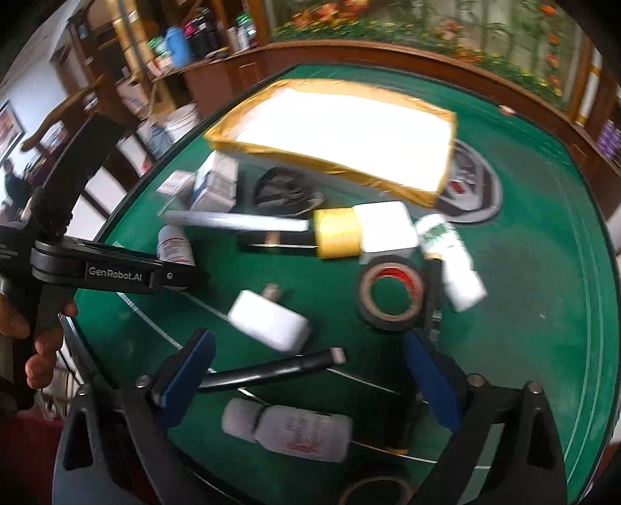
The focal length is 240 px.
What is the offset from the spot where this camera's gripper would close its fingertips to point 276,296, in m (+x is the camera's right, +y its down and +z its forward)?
(-0.026, -0.010, 0.048)

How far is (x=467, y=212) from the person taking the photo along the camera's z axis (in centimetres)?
21.4

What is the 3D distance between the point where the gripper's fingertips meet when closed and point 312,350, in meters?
0.049

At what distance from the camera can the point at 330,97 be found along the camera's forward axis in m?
0.319

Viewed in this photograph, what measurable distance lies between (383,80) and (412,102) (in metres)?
0.264

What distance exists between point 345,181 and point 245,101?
23.5 centimetres

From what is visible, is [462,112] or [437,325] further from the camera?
[462,112]

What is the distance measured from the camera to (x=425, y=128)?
0.266 m

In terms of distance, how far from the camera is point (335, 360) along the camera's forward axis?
151mm

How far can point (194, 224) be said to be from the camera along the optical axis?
0.685 feet

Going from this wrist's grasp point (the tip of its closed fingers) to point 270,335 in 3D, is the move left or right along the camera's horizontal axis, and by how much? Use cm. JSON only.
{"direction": "left", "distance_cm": 2.5}

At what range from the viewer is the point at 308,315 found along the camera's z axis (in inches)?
7.16

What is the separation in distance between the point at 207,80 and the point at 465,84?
152.9cm

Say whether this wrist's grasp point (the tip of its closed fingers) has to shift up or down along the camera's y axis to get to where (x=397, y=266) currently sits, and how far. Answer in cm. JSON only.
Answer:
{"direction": "up", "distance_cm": 3.2}

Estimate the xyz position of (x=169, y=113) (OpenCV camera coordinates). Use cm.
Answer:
(-124.3, -131.1, 155.1)

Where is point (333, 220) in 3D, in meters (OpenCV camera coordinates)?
(0.018, -0.030, 0.176)

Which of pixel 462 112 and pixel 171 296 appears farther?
pixel 462 112

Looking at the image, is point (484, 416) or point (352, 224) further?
point (352, 224)

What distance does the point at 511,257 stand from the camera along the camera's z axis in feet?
0.599

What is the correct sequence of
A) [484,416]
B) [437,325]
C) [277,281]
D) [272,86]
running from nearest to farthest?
1. [484,416]
2. [437,325]
3. [277,281]
4. [272,86]

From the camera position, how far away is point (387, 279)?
0.615ft

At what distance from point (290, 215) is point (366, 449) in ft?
0.672

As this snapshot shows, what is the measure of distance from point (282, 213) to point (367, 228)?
0.260 ft

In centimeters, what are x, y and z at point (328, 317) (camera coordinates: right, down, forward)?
(1.5, 4.3, 17.9)

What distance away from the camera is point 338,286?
0.626 ft

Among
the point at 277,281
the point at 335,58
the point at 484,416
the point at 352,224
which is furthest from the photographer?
the point at 335,58

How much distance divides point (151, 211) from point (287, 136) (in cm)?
21.5
